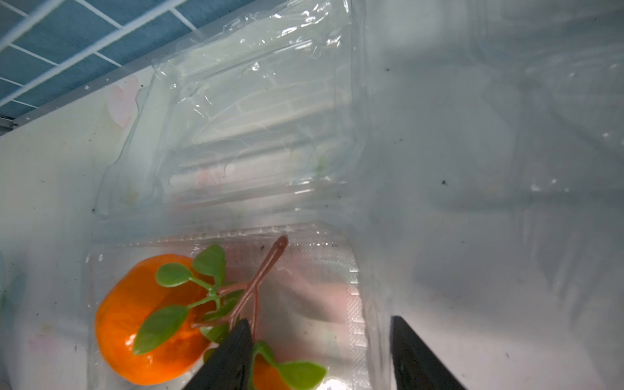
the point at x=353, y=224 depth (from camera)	0.13 meters
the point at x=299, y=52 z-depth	0.15 meters
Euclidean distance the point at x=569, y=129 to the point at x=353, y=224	0.11 meters
